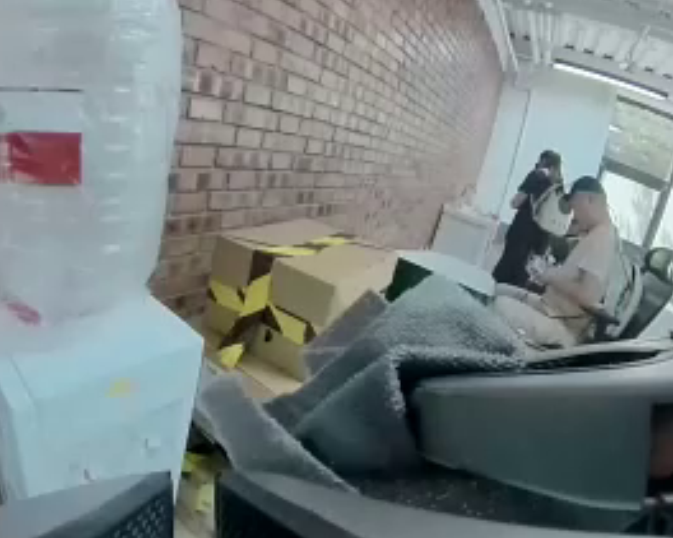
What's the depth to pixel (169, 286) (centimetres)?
93.4 centimetres
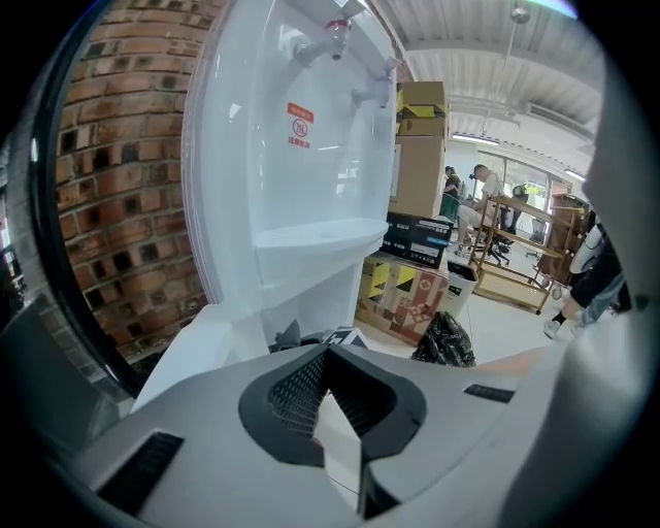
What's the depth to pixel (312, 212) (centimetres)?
17.6 centimetres
